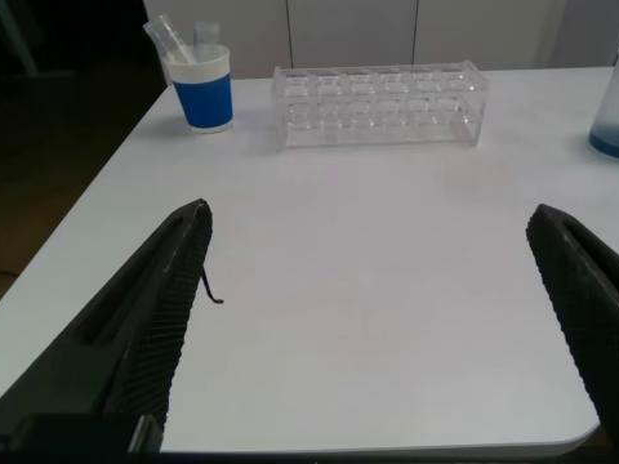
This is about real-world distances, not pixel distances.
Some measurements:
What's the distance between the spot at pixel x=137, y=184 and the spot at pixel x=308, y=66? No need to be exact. 107cm
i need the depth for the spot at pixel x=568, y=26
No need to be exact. 118cm, roughly.
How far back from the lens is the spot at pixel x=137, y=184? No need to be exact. I'd estimate 46cm.
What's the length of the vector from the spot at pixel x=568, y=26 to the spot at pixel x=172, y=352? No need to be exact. I get 149cm.
